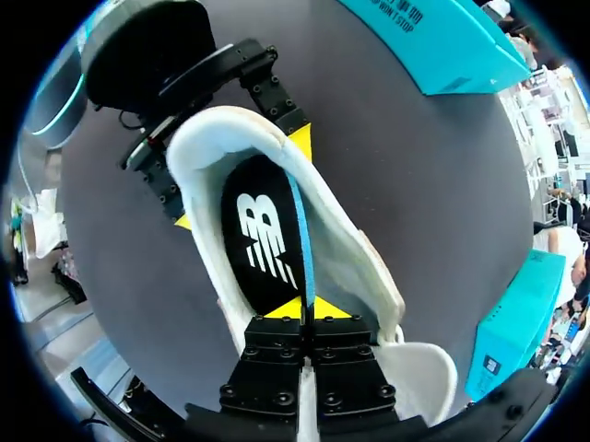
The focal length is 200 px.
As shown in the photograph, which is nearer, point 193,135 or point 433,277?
point 193,135

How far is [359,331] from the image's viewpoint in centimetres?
7.4

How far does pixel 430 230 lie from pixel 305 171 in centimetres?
18.3

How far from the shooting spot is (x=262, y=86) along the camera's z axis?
0.331ft

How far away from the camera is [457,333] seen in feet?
0.74

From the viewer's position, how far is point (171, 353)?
177 millimetres

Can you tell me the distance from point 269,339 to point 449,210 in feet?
0.80

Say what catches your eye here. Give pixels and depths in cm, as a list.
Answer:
- black insole [261,241]: 11.2 cm

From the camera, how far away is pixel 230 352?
0.19m

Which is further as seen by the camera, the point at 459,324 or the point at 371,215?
the point at 459,324

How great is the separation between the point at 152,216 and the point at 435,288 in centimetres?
35.5

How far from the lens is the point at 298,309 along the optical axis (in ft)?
0.32

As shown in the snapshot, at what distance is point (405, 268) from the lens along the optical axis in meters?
0.20

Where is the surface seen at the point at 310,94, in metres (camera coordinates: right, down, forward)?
(0.002, -0.139, 0.170)

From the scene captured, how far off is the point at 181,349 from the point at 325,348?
0.24 meters

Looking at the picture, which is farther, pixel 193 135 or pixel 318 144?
pixel 318 144

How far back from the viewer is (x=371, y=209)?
18.7cm

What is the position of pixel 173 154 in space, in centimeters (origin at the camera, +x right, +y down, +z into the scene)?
(-5.9, -3.2, 6.6)
